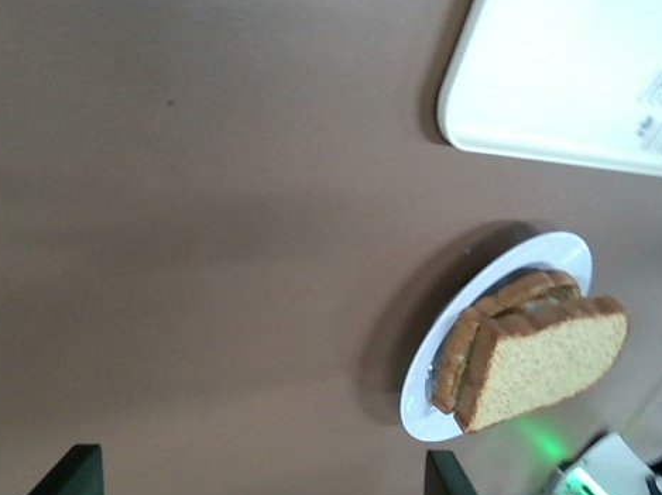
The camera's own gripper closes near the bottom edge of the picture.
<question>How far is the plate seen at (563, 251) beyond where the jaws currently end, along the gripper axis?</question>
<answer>28.7 cm</answer>
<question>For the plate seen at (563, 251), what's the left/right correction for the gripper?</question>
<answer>22.6 cm to the right</answer>
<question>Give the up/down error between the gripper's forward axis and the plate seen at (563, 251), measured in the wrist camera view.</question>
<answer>5.5 cm up</answer>
